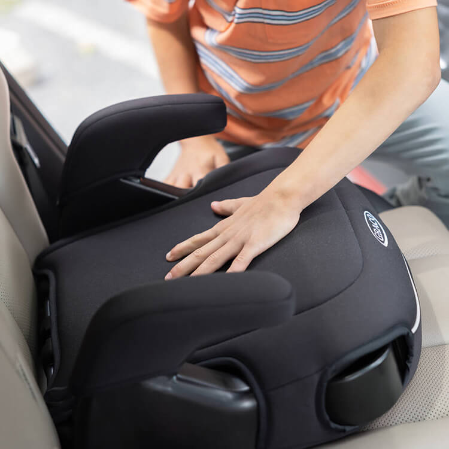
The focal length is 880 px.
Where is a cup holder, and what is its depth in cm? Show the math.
Pixel: (367, 386)
Endpoints: (331, 420), (406, 349)
Size in the image = sqrt((406 - 331)^2 + (420 - 349)^2) = 103 px
Physical size: about 9.2 cm
Distance from the camera = focal length * physical size / size in the image = 880 * 9.2 / 103 = 78.6 cm
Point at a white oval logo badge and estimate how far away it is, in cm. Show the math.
Pixel: (376, 228)
Endpoints: (365, 211), (387, 245)
Size in the image = sqrt((387 - 365)^2 + (245 - 211)^2) = 40 px
Physical size: about 4.2 cm
Distance from the camera = focal length * physical size / size in the image = 880 * 4.2 / 40 = 92.4 cm
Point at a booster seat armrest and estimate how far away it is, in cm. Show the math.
Pixel: (175, 325)
Endpoints: (76, 363), (288, 282)
Size in the image = sqrt((288 - 76)^2 + (363 - 282)^2) = 227 px
Physical size: about 18.8 cm
Distance from the camera = focal length * physical size / size in the image = 880 * 18.8 / 227 = 72.9 cm
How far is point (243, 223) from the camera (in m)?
0.885
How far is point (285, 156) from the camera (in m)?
0.983
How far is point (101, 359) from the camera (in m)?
0.735
